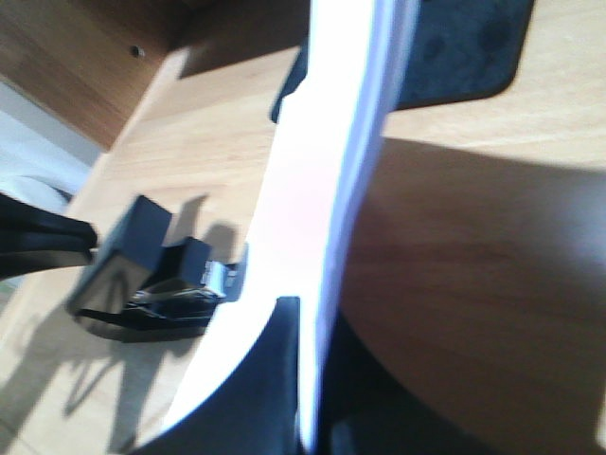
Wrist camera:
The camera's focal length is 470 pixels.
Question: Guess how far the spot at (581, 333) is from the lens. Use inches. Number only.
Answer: 5.8

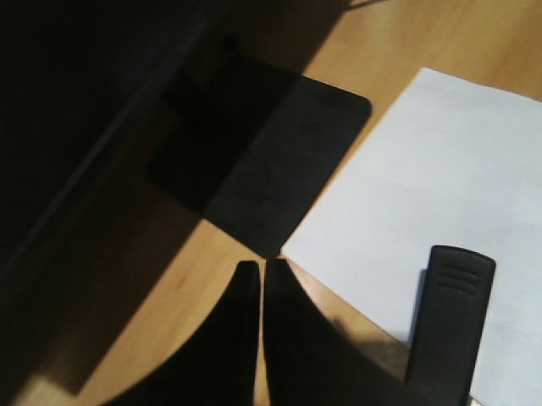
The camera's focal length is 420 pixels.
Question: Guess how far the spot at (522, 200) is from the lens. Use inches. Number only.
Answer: 12.0

